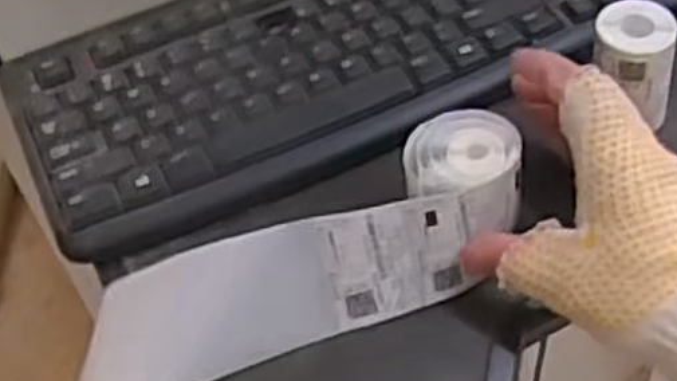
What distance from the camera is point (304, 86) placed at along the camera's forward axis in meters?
0.572

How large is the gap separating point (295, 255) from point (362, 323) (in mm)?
47

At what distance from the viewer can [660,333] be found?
0.423 m

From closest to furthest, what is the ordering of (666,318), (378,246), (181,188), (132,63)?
(666,318) < (378,246) < (181,188) < (132,63)

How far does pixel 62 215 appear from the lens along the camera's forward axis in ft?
1.777

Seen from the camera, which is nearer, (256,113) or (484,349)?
(484,349)

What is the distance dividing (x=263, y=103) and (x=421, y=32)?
9.6cm

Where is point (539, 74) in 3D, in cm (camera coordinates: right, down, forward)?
(8.8, -5.1, 46.0)

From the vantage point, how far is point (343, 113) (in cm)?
55.8

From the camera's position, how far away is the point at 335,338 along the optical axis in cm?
50.5

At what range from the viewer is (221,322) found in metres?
0.499

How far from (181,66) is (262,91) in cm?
5.0

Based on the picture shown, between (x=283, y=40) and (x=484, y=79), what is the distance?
11.6cm

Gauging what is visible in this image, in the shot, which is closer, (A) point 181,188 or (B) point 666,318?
(B) point 666,318

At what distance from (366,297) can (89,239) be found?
0.467ft

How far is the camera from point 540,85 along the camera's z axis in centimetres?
46.1

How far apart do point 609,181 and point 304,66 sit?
8.04 inches

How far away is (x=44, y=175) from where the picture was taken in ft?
1.833

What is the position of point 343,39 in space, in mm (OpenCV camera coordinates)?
(3, -84, 588)

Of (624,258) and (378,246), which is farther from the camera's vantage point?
(378,246)

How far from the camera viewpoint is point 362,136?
54.9 cm

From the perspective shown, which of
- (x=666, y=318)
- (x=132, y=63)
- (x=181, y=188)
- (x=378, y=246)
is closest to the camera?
(x=666, y=318)

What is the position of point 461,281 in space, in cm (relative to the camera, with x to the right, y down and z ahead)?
(5.8, 4.2, 49.8)
